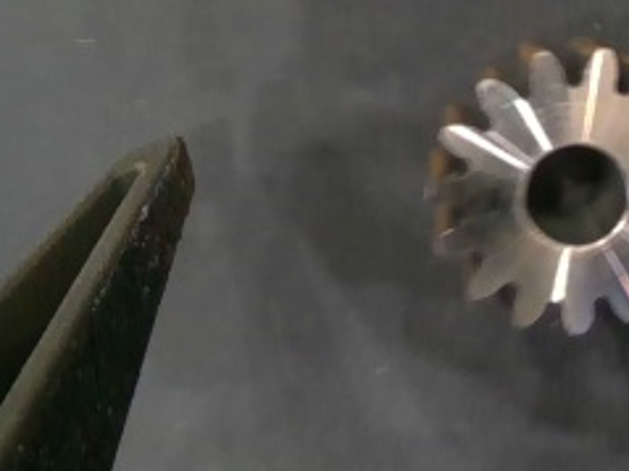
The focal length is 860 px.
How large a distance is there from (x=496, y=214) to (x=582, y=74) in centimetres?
2.7

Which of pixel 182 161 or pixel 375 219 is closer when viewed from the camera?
pixel 182 161

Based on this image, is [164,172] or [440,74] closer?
[164,172]

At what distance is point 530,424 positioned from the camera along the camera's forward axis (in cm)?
15.6

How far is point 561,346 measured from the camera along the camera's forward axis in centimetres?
15.0

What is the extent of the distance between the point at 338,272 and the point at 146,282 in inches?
1.85

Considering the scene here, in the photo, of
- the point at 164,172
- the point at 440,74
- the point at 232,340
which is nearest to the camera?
the point at 164,172

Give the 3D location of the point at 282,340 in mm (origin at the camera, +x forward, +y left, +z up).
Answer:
(158, 5, -19)

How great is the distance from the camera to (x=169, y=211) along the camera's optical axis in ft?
0.398

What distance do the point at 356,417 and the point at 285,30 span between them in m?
0.071

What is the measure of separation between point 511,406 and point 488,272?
32 mm

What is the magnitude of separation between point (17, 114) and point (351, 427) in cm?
8.1

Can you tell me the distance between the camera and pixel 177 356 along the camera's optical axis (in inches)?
6.38

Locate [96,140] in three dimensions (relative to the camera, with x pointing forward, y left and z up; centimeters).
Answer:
(15.2, 3.6, 1.6)

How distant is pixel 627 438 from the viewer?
0.505 ft

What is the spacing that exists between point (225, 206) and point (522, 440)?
2.73 inches

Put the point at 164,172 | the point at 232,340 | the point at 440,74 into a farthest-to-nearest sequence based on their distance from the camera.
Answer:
the point at 232,340, the point at 440,74, the point at 164,172

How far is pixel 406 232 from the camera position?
5.83 inches

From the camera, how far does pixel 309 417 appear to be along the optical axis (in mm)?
162

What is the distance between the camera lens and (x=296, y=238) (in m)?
0.152

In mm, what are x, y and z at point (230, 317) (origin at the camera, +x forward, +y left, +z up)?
(158, 14, -14)

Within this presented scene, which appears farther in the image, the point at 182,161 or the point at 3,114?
the point at 3,114

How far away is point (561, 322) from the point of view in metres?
0.149
